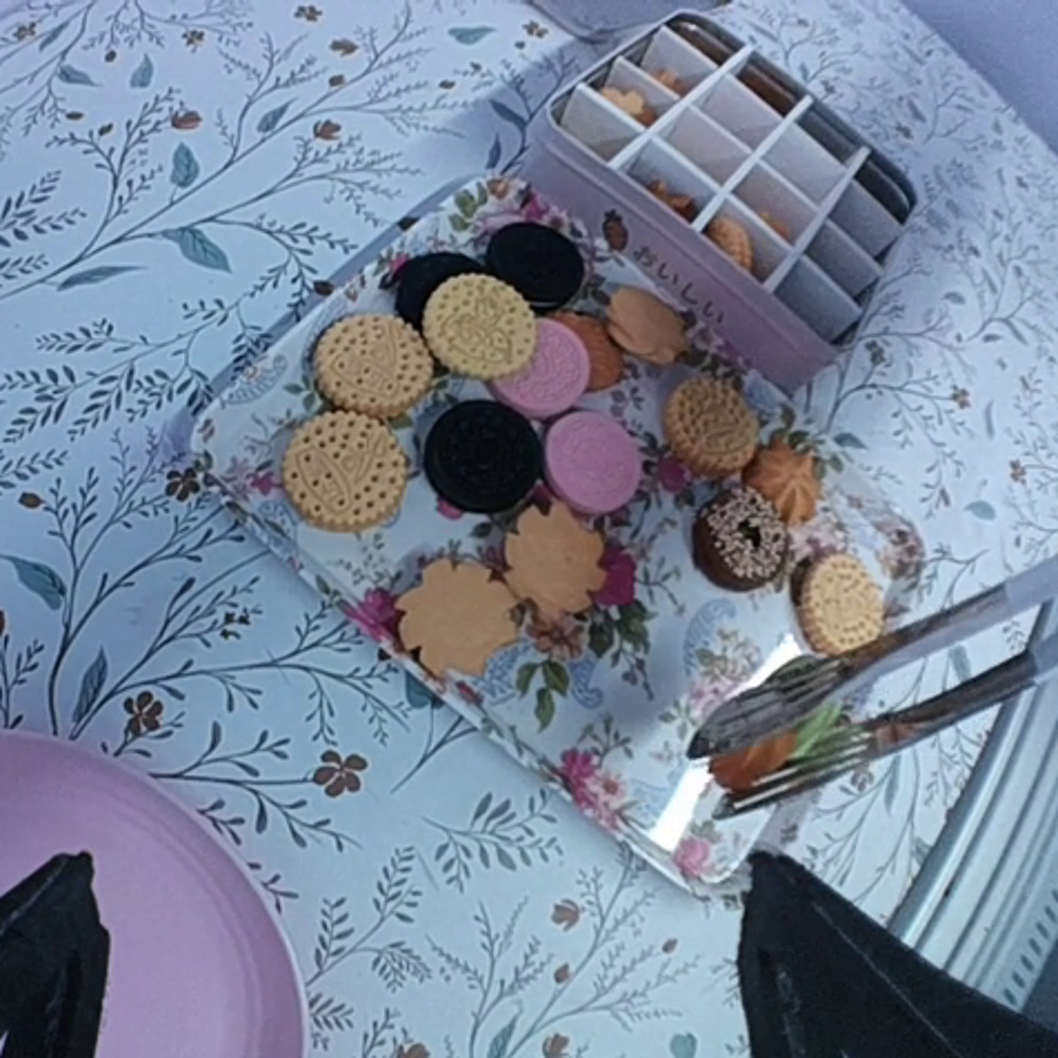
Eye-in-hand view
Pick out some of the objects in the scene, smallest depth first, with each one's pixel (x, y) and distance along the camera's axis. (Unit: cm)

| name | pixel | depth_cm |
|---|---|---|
| orange cookie | [456, 616] | 27.3 |
| orange cookie | [552, 559] | 28.5 |
| beige round cookie | [345, 472] | 28.5 |
| floral tray | [605, 703] | 28.7 |
| black round cookie | [483, 456] | 29.5 |
| beige round cookie | [367, 365] | 29.9 |
| black round cookie | [741, 541] | 29.9 |
| beige round cookie | [476, 325] | 30.3 |
| beige round cookie | [841, 603] | 30.6 |
| pink round cookie | [592, 463] | 30.7 |
| pink round cookie | [556, 376] | 31.1 |
| black round cookie | [414, 281] | 31.6 |
| orange cookie | [785, 476] | 31.8 |
| beige round cookie | [707, 425] | 31.9 |
| orange cookie | [643, 325] | 32.0 |
| orange cookie | [605, 358] | 32.4 |
| black round cookie | [547, 270] | 32.8 |
| pink divided box | [696, 158] | 34.8 |

